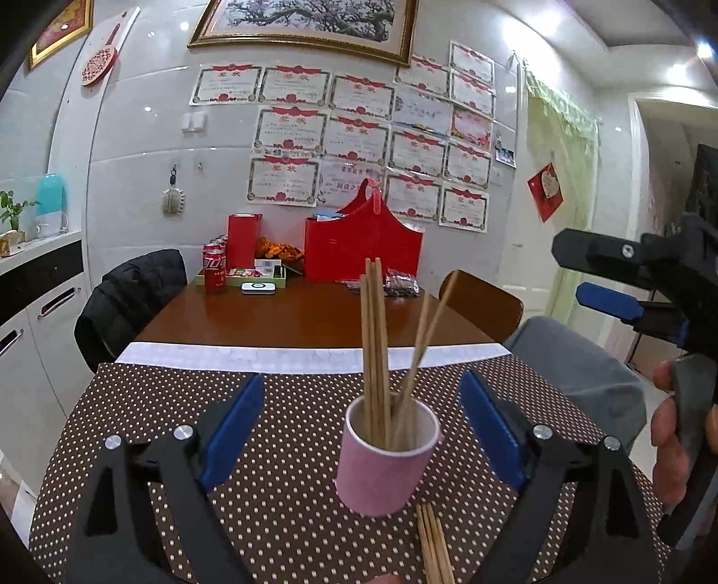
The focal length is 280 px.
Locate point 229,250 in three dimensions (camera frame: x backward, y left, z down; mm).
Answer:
(-856, 447, -168)

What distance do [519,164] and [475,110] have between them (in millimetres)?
392

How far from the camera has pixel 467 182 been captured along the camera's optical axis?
1.144 m

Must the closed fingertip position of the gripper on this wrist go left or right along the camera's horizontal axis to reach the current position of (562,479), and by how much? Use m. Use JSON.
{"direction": "right", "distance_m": 0.053}

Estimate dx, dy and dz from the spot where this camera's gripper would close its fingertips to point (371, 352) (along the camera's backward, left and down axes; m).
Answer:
(-0.117, -0.010, 0.013)

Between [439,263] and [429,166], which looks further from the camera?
[439,263]

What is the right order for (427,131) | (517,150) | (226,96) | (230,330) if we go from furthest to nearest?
(517,150) → (427,131) → (226,96) → (230,330)

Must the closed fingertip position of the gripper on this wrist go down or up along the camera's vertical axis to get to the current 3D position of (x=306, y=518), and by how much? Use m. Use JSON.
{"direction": "down", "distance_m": 0.173}

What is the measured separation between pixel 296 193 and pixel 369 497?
3.324 ft

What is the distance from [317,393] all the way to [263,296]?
0.424m

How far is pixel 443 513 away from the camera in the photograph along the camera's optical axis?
0.216 meters

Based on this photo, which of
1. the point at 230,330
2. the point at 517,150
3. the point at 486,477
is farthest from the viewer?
the point at 517,150

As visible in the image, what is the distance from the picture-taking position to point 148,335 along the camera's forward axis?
1.414ft

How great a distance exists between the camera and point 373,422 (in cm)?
23.2

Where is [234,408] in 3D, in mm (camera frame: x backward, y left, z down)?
(-83, 44, 37)

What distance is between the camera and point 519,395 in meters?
0.426

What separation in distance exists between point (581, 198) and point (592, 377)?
166.5cm

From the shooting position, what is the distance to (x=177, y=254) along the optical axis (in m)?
0.762

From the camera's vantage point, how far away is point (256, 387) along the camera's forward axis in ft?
0.338

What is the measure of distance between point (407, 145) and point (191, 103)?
921 millimetres

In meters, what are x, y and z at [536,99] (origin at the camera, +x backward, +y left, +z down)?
(-1.036, -1.022, -1.168)

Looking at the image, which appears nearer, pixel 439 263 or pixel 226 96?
pixel 226 96

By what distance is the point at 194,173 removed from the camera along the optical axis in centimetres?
84.3

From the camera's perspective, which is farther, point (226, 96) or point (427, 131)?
point (427, 131)

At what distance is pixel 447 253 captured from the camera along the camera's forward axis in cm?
124.5

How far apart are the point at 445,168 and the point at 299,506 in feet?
4.145

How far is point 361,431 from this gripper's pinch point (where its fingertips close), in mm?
128
